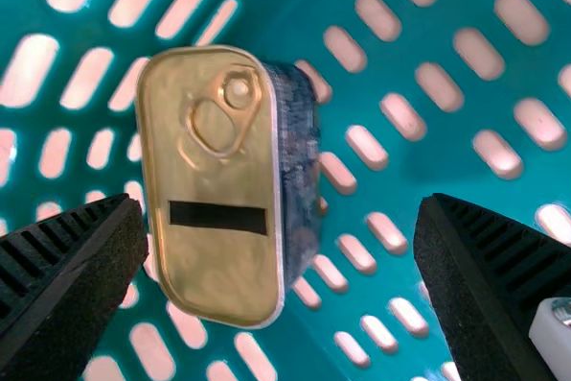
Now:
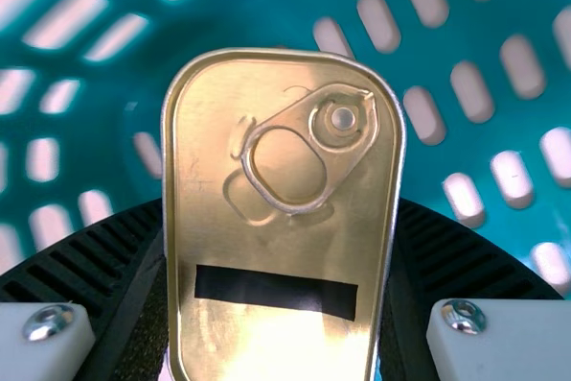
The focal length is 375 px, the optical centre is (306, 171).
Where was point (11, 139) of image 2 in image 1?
[110, 185]
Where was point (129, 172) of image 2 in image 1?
hidden
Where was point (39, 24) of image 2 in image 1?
[114, 90]
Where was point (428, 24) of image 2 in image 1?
[423, 4]
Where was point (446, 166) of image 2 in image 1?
[473, 127]
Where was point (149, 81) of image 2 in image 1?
hidden
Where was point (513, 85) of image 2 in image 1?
[518, 36]
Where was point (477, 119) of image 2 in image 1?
[491, 76]
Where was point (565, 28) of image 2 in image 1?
out of view
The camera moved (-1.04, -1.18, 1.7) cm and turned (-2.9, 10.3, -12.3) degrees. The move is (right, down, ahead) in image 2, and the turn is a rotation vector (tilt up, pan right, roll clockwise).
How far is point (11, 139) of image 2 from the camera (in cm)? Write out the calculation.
In image 1: (110, 185)
Lens distortion: small
With the camera's turn undone = (110, 185) rotated by (2.9, -10.3, 12.3) degrees = (18, 111)
Disparity in y = 111 − 139 = -28 px
Pixels from centre = 111 − 171 = -60 px
Depth = (focal length × move down − pixels from centre × move ahead) / disparity = (375 × (-1.18) − (-60) × 1.7) / (-28) = (-442.5 − (-102)) / (-28) = -340.5 / (-28) = 12.2 cm
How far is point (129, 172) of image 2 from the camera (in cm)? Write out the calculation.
In image 1: hidden, so can't triangulate
Depth ≈ 16.2 cm
